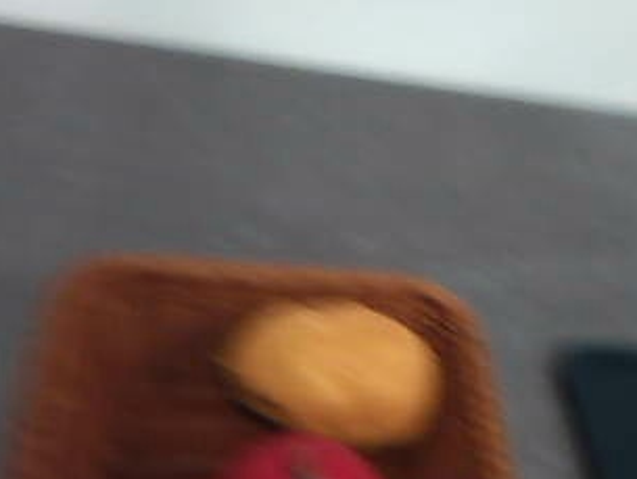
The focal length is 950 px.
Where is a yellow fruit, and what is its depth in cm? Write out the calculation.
Pixel: (328, 367)
Endpoints: (231, 338), (440, 398)
Apparent size = √((440 - 231)² + (398 - 338)²) = 217 px
Physical size ≈ 10.2 cm
Distance from the camera = focal length × physical size / apparent size = 950 × 10.2 / 217 = 44.7 cm
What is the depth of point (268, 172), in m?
0.610
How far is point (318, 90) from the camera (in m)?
0.695
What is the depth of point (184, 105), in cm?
63.5
